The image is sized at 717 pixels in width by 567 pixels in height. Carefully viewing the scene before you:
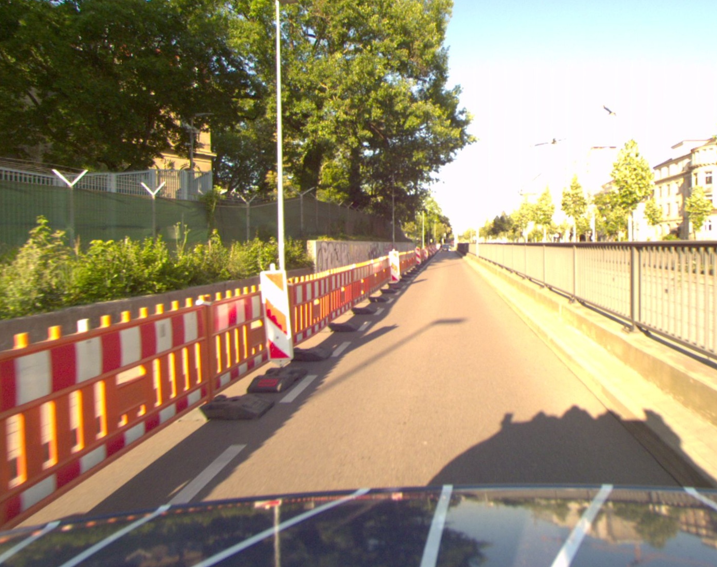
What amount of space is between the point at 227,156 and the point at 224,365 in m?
69.0

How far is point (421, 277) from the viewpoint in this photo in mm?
22172

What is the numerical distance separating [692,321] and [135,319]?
315 inches

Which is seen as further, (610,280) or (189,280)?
(189,280)

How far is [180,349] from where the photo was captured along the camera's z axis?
4460 millimetres

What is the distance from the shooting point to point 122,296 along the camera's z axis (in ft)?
28.6

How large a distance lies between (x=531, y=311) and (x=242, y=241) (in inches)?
434

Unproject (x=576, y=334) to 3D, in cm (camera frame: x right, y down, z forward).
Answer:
(312, 74, 631)

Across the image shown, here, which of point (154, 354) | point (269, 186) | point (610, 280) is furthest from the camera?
point (269, 186)

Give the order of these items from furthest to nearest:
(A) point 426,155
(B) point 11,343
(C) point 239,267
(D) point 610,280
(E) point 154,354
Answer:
(A) point 426,155
(C) point 239,267
(B) point 11,343
(D) point 610,280
(E) point 154,354

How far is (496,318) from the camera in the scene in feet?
32.0

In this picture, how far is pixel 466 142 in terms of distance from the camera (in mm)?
34756

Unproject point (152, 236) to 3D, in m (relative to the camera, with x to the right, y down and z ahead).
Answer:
(-5.02, -1.24, 13.09)

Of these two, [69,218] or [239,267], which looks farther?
[239,267]

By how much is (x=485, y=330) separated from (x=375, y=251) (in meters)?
23.0

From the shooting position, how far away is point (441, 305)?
40.7 ft

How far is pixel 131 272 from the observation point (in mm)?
8888

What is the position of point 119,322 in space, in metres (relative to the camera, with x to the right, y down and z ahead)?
(-3.54, 0.57, 8.17)

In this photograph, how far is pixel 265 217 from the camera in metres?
18.8

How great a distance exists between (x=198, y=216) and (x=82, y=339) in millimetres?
8057

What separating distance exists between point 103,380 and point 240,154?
67.3 metres

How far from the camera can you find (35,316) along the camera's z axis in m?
7.19

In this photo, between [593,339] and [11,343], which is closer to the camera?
[593,339]
